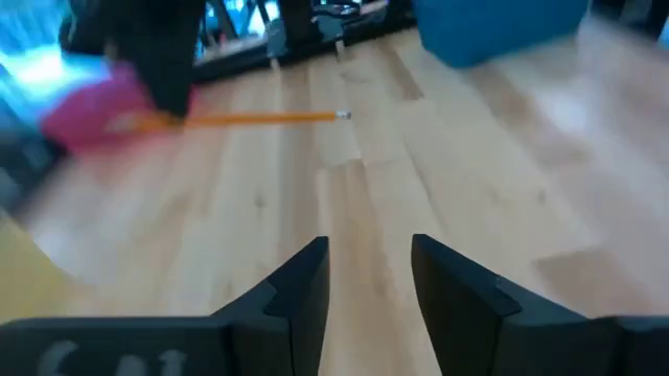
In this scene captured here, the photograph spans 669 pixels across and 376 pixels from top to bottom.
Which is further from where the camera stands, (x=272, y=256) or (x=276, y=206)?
(x=276, y=206)

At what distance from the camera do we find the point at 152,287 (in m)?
0.27

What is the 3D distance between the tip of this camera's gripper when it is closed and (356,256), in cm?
13.9

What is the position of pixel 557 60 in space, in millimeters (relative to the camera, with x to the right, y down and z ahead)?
(246, -147, 375)

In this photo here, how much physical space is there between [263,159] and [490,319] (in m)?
0.33

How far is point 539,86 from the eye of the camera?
347 mm

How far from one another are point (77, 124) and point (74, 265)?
230 mm

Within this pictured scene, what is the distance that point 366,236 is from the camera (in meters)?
0.26

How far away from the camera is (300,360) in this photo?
6.4 cm

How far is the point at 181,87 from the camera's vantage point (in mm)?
194

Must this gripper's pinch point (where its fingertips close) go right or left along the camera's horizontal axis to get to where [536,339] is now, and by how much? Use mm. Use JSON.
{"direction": "right", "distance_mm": 19}

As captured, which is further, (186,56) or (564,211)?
(564,211)

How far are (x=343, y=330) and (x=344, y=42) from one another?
46.0 cm

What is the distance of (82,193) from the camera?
0.40 meters

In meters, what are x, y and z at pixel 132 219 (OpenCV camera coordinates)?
(-0.207, 0.029, 0.339)

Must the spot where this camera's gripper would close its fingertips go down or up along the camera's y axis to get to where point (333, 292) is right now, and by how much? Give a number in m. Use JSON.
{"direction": "down", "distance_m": 0.050}

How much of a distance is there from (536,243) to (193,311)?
0.791ft

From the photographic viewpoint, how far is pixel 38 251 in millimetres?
283

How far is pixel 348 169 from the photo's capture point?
1.046ft

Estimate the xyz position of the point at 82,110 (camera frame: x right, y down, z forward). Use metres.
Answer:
(-0.329, -0.104, 0.430)

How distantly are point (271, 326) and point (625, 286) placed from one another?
225 mm

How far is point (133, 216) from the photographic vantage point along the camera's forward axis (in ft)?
1.12

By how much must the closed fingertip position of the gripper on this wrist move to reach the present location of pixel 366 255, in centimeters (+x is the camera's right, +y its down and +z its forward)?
(1.0, 2.7, 13.5)

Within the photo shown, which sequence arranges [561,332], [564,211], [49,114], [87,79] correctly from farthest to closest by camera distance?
1. [87,79]
2. [49,114]
3. [564,211]
4. [561,332]

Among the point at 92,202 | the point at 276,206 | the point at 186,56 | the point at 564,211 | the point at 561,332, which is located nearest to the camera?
the point at 561,332

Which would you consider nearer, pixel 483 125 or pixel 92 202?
pixel 483 125

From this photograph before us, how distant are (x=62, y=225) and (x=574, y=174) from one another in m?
0.49
